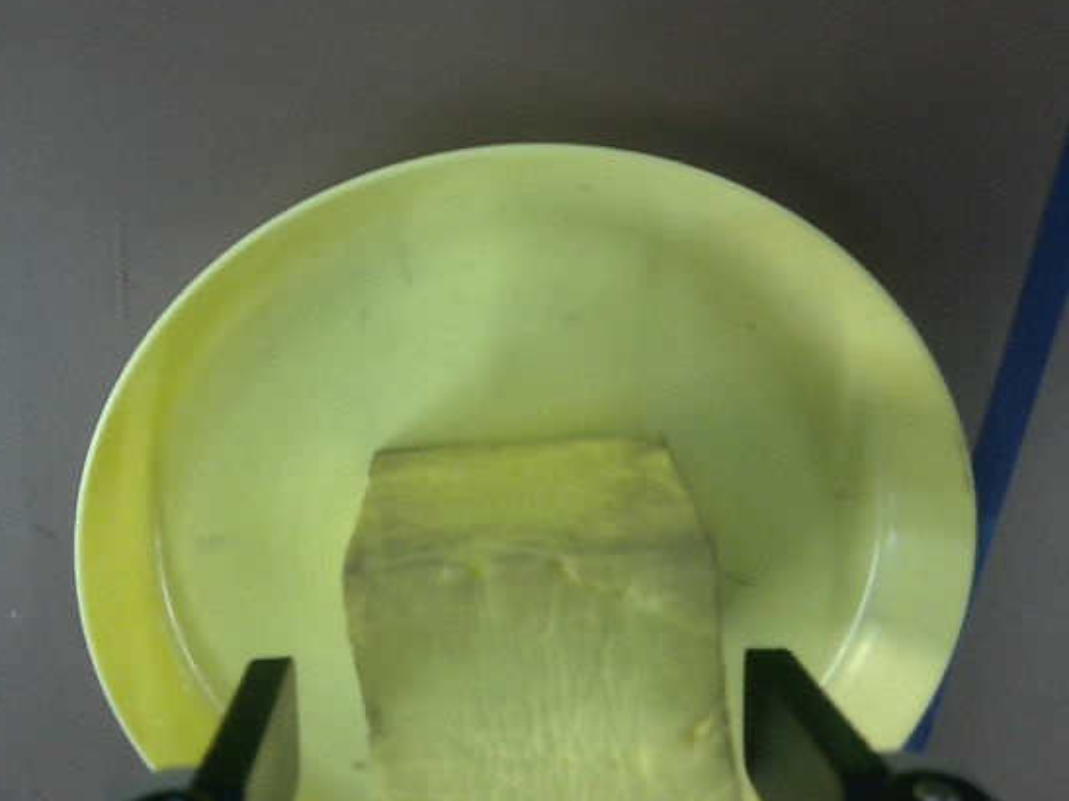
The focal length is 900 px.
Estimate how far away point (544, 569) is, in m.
0.137
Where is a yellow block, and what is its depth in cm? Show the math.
Position in the image: (530, 647)
Opposite edges: (353, 645), (719, 626)
Apparent size = sqrt((719 - 353)^2 + (645 - 626)^2) = 366 px
Real size: about 5.7 cm
Distance = focal length * real size / apparent size = 900 * 5.7 / 366 = 14.0 cm
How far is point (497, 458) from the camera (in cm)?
18.5
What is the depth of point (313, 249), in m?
0.177
